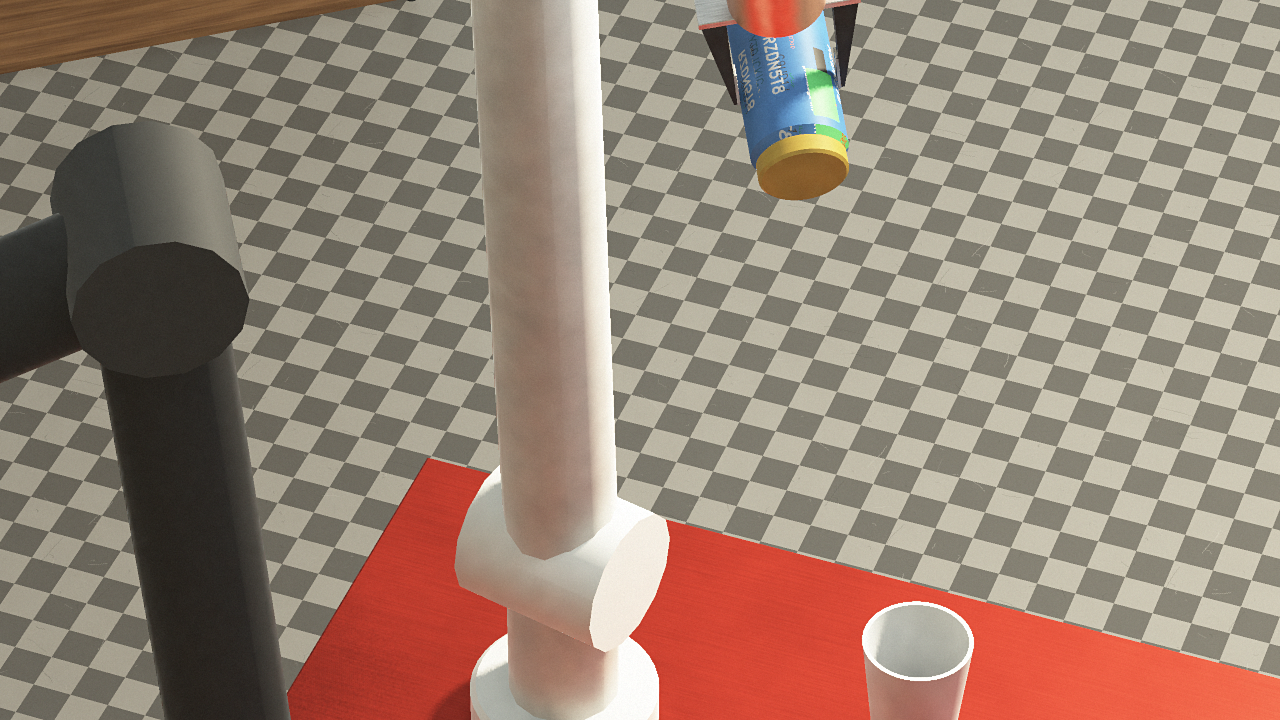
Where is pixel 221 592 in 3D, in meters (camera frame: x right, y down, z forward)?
(-0.230, 0.128, 2.621)

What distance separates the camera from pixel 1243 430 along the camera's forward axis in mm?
4512

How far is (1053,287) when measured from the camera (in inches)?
183.67

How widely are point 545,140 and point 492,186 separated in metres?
0.063

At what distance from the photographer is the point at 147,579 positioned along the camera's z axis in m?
2.628

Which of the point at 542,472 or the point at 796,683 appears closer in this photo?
the point at 542,472

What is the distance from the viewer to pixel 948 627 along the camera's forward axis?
3.204 meters

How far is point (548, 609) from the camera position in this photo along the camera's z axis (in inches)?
123.09

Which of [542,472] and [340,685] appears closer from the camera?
[542,472]

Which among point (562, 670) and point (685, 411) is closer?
point (562, 670)

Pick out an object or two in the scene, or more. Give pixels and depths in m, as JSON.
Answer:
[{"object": "jar", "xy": [791, 111], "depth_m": 3.166}]

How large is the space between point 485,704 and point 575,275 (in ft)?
1.344

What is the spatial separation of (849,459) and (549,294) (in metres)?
1.558

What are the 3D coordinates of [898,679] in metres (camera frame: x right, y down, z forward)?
(0.171, 0.211, 3.154)

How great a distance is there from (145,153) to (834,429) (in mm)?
2087

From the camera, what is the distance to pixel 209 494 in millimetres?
2572

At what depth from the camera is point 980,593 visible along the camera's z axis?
4.349m

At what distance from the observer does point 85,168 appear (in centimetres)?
248.5
